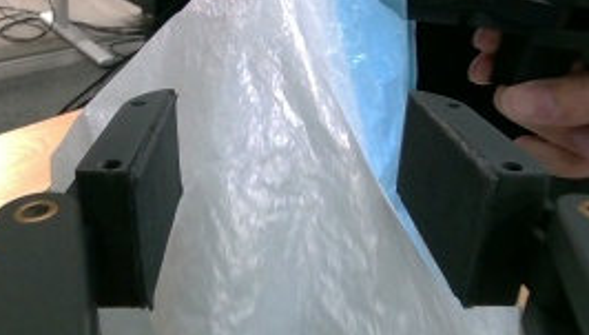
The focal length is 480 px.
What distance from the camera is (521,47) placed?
18.7cm

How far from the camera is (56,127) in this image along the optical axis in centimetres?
54.0

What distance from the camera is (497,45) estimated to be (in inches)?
7.90

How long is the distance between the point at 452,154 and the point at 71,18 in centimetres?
235.7

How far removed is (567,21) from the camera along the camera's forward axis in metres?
0.163

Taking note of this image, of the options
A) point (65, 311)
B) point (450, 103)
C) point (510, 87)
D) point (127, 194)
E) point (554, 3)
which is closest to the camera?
point (65, 311)

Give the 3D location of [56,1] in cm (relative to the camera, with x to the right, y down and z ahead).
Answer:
(-99.0, -69.0, 189.7)

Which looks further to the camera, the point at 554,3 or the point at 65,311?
the point at 554,3

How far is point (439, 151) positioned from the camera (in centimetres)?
9.8

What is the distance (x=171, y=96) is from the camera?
10.8 centimetres

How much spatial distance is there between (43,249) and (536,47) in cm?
17.7

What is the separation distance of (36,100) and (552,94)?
68.30 inches

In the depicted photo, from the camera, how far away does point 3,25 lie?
1904mm

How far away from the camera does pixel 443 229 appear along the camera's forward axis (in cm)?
9.7

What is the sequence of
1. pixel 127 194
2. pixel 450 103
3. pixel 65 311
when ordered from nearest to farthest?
pixel 65 311 < pixel 127 194 < pixel 450 103

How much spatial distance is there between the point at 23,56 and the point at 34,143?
1501mm

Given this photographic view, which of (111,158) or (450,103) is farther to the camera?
(450,103)

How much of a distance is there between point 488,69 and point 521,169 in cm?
14.1

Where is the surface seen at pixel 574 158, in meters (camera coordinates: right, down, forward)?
(0.114, -0.004, 0.203)

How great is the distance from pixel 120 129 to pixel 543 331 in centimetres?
8.0

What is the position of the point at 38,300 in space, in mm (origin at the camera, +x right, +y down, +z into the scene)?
(-30, 16, 56)

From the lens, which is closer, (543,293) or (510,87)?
(543,293)

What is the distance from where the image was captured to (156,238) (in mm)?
91
